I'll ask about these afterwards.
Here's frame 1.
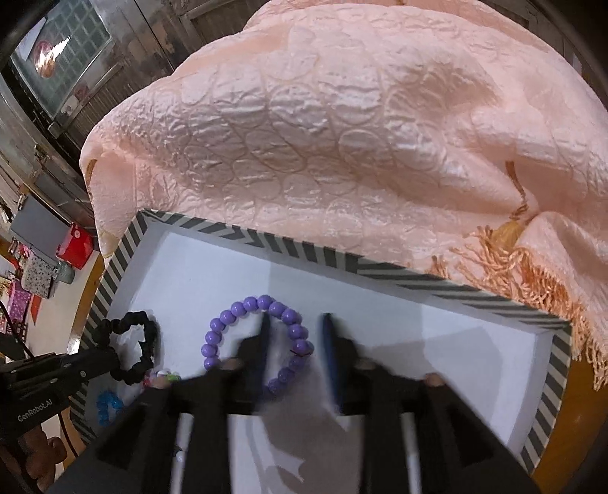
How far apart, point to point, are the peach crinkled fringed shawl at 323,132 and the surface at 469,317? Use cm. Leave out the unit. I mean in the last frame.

13.0

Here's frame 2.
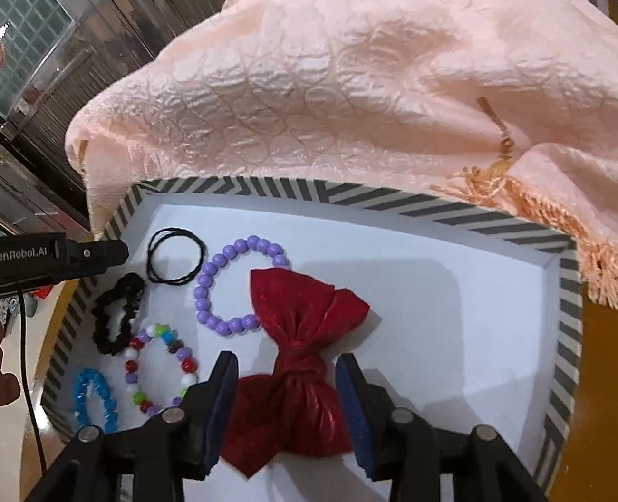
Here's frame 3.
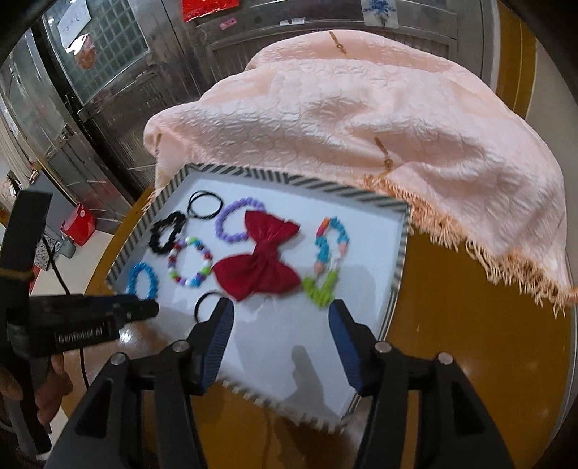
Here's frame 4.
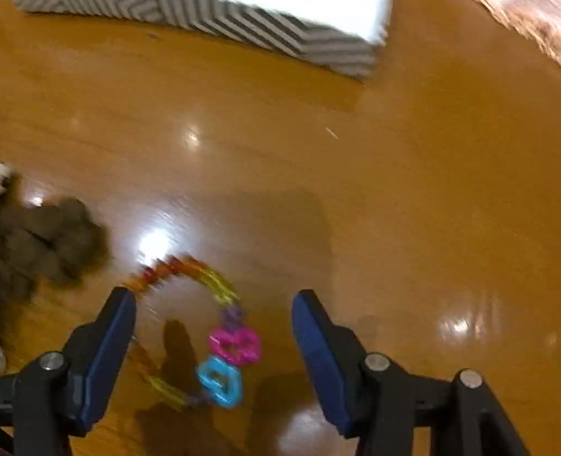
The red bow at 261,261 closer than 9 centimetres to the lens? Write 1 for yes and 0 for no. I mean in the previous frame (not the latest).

0

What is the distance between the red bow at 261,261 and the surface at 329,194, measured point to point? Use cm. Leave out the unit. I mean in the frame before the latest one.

11.2

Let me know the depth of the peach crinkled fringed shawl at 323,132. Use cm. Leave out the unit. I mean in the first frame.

10.0

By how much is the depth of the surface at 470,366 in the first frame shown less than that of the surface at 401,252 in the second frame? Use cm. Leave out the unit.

7.0

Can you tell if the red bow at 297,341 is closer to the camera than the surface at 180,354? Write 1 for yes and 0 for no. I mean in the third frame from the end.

1

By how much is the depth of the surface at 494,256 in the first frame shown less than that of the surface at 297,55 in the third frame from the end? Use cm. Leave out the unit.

3.0

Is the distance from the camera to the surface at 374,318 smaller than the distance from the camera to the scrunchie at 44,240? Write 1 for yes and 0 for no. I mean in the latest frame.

0

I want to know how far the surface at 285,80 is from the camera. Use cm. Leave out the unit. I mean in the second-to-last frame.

27.1

